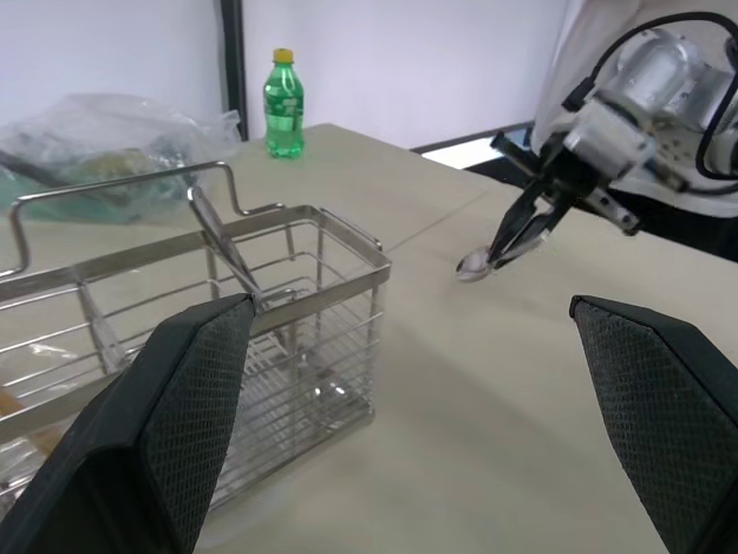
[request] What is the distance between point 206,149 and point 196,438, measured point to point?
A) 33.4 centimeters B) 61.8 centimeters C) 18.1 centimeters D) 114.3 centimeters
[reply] B
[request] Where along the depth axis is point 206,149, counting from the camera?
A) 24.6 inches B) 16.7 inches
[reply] A
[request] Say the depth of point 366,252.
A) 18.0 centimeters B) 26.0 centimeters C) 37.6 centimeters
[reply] B
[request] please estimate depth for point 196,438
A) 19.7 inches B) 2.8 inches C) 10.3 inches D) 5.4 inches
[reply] B
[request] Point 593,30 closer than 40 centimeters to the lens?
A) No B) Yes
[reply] A
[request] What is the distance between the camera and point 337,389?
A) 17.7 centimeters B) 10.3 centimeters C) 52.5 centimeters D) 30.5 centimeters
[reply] D
